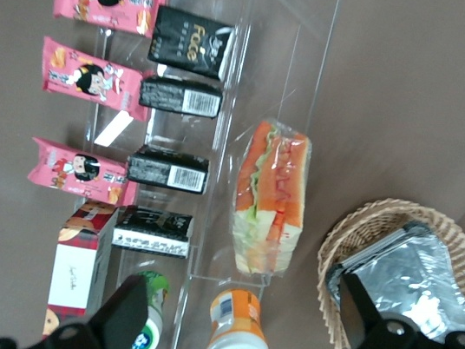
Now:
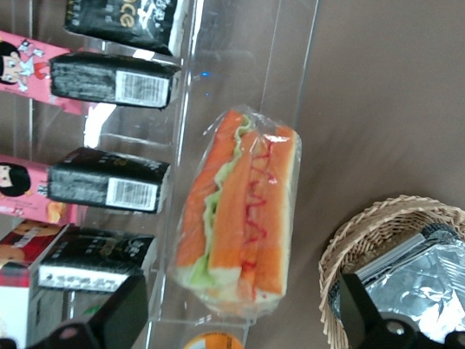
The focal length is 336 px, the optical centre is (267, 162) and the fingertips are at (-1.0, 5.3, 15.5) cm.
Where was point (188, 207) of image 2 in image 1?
[239, 179]
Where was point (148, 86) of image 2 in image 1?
[206, 101]
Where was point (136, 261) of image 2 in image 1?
[182, 231]
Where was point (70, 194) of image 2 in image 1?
[143, 175]
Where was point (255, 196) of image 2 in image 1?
[282, 175]
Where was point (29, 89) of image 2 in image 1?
[107, 100]
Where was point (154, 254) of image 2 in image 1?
[192, 230]
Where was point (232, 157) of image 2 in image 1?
[265, 151]
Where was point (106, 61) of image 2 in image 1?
[178, 83]
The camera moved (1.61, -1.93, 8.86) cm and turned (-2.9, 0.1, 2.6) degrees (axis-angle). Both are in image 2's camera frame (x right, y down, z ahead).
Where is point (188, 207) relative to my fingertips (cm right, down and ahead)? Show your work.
Same point in image 1: (239, 179)
Lens distortion: small
With the camera's turn undone = (239, 179) rotated by (2.9, -0.1, -2.6) degrees = (239, 163)
Shift in x = 239 - 188 = 51 px
Pixels from centre = 239 - 267 = -28 px
Depth = (focal length * move right - pixels from centre * move ahead) / shift = (336 * 1.61 - (-28) * 8.86) / 51 = (540.96 - (-248.08)) / 51 = 789.04 / 51 = 15.5 cm
Right of the camera = (x - centre x) * depth / focal length = (188 - 267) * 15.5 / 336 = -3.6 cm
Down from the camera = (y - centre y) * depth / focal length = (207 - 162) * 15.5 / 336 = 2.1 cm
Offset = (right, down, depth) - fingertips = (-3.6, 2.1, 15.5) - (-1.0, 5.3, 15.5) = (-2.6, -3.2, 0.0) cm
Is that point where the fingertips would close? no
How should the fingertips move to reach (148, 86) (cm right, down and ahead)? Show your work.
Same point in image 1: (206, 101)
Lens distortion: small
With the camera's turn undone = (206, 101) rotated by (2.9, -0.1, -2.6) degrees = (202, 86)
Shift in x = 202 - 148 = 54 px
Pixels from centre = 202 - 267 = -65 px
Depth = (focal length * move right - pixels from centre * move ahead) / shift = (336 * 1.61 - (-65) * 8.86) / 54 = (540.96 - (-575.9)) / 54 = 1116.86 / 54 = 20.7 cm
Right of the camera = (x - centre x) * depth / focal length = (148 - 267) * 20.7 / 336 = -7.3 cm
Down from the camera = (y - centre y) * depth / focal length = (86 - 162) * 20.7 / 336 = -4.7 cm
Offset = (right, down, depth) - fingertips = (-7.3, -4.7, 20.7) - (-1.0, 5.3, 15.5) = (-6.3, -10.0, 5.2) cm
Is that point where the fingertips would close? no
